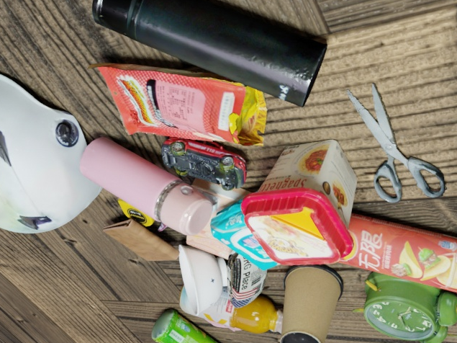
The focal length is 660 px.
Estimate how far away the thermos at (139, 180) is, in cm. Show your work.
Edge pixels: (85, 149), (208, 224)
True size across the view ~ 20.0 cm
Size in pixels = sqrt((208 - 85)**2 + (224 - 149)**2) = 144 px
Distance = focal length * true size / size in pixels = 660 * 20.0 / 144 = 91.7 cm
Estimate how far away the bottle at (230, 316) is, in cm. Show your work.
Edge pixels: (180, 306), (282, 317)
True size across the view ~ 17.7 cm
Size in pixels = sqrt((282 - 180)**2 + (317 - 306)**2) = 103 px
Distance = focal length * true size / size in pixels = 660 * 17.7 / 103 = 113.4 cm
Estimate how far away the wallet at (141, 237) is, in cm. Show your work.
Edge pixels: (115, 223), (171, 260)
True size across the view ~ 11.2 cm
Size in pixels = sqrt((171 - 115)**2 + (260 - 223)**2) = 67 px
Distance = focal length * true size / size in pixels = 660 * 11.2 / 67 = 110.3 cm
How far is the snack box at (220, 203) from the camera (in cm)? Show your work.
Edge pixels: (220, 185), (203, 251)
True size across the view ~ 10.1 cm
Size in pixels = sqrt((220 - 203)**2 + (251 - 185)**2) = 68 px
Distance = focal length * true size / size in pixels = 660 * 10.1 / 68 = 98.0 cm
